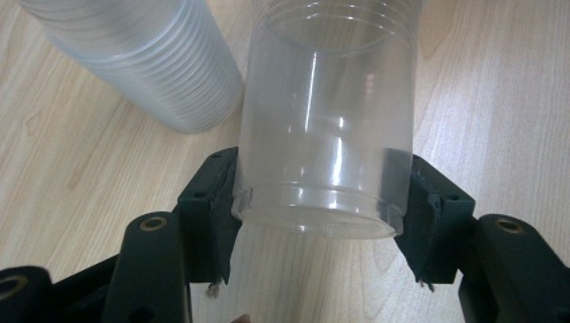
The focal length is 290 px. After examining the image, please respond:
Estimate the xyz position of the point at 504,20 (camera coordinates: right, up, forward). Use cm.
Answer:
(15.3, 9.8, 20.2)

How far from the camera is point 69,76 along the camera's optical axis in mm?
240

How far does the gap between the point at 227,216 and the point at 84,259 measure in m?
0.174

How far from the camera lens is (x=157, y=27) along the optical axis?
125 millimetres

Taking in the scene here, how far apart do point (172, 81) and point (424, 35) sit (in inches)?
6.88

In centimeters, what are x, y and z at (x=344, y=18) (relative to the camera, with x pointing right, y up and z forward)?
(1.6, 3.8, 7.8)

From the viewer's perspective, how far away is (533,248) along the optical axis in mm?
61

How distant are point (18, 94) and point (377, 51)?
29.7cm

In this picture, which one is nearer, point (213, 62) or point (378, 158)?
point (378, 158)

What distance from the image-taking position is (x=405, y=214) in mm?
85

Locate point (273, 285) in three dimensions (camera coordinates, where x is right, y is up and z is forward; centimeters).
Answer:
(-0.7, -7.6, 17.9)

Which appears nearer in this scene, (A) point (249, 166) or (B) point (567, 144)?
(A) point (249, 166)

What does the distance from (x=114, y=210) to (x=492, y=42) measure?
288mm

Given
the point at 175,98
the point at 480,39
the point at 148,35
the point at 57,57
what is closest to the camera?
the point at 148,35

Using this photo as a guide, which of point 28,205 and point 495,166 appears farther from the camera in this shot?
point 28,205

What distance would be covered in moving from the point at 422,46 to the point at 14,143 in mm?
321

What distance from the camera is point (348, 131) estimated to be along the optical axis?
0.246ft

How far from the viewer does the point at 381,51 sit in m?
0.079

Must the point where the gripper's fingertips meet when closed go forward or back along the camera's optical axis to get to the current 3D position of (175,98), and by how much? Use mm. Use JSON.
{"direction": "forward", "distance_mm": 50}

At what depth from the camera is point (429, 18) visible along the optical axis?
0.211m

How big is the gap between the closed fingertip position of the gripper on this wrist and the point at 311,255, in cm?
8.5

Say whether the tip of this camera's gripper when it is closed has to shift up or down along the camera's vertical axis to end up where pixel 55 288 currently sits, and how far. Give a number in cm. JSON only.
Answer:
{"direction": "down", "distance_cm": 1.9}

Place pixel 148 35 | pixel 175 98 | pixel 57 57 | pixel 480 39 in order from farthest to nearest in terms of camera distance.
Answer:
1. pixel 57 57
2. pixel 480 39
3. pixel 175 98
4. pixel 148 35

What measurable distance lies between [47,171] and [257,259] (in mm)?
175

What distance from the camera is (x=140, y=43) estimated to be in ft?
0.405

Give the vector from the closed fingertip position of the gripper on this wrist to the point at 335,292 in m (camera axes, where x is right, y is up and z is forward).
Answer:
(0.021, -0.071, 0.060)

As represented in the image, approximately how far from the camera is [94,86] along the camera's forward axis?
234 millimetres
